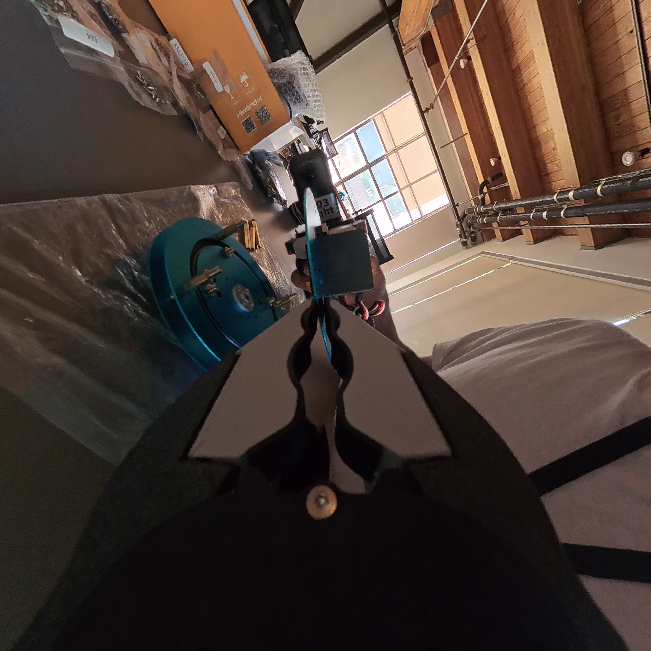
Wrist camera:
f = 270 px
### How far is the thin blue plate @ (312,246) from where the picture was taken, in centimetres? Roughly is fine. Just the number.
14

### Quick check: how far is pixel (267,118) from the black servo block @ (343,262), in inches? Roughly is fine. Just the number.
14

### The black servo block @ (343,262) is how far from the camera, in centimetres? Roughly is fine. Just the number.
16

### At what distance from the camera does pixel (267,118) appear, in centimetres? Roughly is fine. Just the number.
38

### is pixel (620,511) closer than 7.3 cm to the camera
no

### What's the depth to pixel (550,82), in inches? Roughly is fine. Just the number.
111

